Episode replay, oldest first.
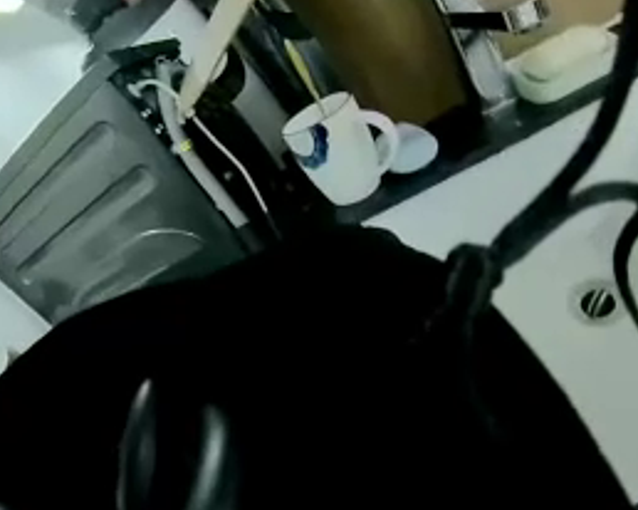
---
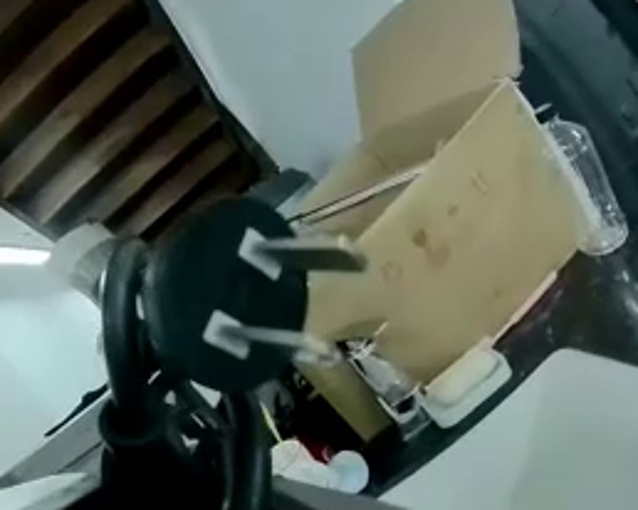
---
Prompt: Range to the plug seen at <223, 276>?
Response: 7.3 cm from the camera.

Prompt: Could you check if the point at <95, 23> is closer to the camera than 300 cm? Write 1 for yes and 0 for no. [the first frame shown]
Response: 1

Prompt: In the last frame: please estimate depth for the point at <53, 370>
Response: About 274.6 cm.

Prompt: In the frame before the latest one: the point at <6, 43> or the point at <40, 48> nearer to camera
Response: The point at <6, 43>, I think.

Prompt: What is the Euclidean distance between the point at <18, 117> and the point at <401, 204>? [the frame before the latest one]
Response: I get 335.0 cm.

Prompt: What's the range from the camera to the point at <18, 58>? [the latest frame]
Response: I'd estimate 122.4 cm.

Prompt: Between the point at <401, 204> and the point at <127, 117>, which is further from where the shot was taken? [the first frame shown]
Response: That's the point at <127, 117>.

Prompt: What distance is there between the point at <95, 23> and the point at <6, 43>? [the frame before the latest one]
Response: About 266.1 cm.

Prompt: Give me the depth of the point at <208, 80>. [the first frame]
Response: About 36.9 cm from the camera.

